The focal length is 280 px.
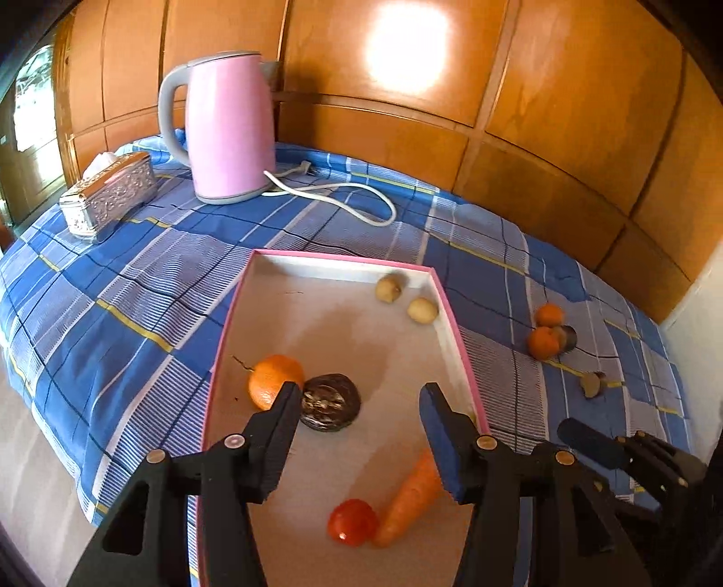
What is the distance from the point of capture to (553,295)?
355 millimetres

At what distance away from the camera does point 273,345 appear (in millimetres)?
219

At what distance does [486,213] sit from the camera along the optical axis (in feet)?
1.470

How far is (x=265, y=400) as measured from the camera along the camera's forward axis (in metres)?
0.160

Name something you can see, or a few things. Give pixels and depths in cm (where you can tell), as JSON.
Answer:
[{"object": "white cord", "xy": [340, 204]}, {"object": "pink kettle", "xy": [228, 127], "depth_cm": 28.7}, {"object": "dark round fruit", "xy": [332, 402], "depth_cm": 17.3}, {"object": "carrot", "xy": [414, 497], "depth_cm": 13.7}, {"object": "red tomato", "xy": [353, 522], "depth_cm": 12.3}, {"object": "silver tissue box", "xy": [109, 194]}]

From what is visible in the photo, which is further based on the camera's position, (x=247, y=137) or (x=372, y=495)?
(x=247, y=137)

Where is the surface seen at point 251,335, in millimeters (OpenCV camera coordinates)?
(-90, 18, 219)

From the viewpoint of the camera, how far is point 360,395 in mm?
204

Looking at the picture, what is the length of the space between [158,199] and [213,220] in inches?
6.93

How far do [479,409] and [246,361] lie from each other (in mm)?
182

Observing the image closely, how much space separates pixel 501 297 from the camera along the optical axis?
0.328 metres

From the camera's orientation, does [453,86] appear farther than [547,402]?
Yes

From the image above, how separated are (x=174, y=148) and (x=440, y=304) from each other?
0.462 meters

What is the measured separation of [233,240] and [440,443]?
31.6 cm

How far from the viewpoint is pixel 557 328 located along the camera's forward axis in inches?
10.79

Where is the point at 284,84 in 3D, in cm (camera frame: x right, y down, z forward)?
(-14.5, -44.4, 38.5)

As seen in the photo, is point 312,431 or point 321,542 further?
point 312,431

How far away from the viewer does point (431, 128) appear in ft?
1.302
